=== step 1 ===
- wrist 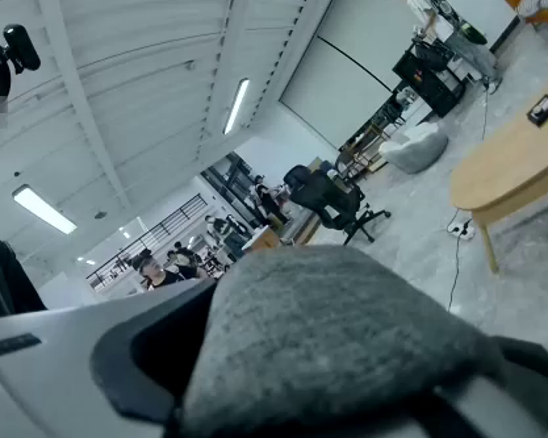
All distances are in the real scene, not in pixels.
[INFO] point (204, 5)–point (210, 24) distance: 0.26 metres.
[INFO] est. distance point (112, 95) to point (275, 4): 2.46 metres.
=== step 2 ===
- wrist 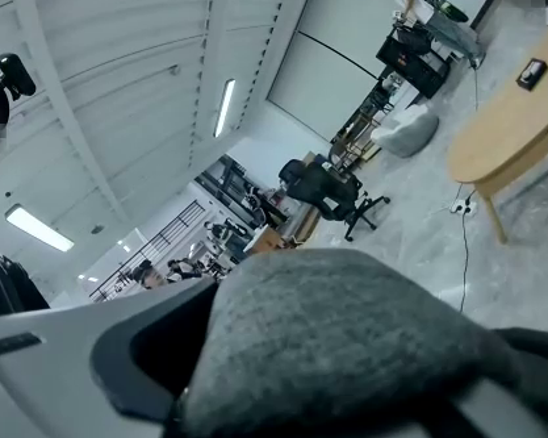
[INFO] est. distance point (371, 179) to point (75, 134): 3.61 metres.
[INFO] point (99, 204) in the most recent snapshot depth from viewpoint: 2.00 metres.
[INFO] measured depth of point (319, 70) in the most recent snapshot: 3.13 metres.
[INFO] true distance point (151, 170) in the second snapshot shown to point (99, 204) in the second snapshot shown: 1.01 metres.
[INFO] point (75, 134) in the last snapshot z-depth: 0.99 metres.
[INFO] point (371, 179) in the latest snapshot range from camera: 2.93 metres.
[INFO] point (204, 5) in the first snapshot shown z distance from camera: 1.15 metres.
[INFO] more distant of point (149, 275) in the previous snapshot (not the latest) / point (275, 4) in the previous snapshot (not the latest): Point (275, 4) in the previous snapshot (not the latest).
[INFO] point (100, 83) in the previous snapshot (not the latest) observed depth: 1.00 metres.
